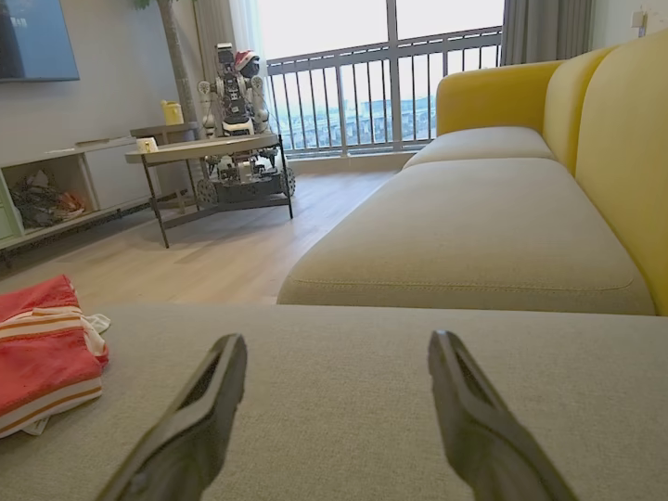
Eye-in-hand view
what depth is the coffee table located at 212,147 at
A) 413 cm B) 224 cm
B
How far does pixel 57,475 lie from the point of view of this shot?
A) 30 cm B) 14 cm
A
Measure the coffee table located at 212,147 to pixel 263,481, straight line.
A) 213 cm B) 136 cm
A
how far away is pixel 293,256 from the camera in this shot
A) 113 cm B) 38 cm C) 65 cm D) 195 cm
D
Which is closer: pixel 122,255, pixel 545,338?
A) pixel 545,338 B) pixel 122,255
A
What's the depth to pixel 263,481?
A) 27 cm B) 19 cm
A
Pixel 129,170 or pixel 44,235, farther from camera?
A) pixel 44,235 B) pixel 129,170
B
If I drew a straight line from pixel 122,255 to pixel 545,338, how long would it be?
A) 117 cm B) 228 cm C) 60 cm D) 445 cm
B
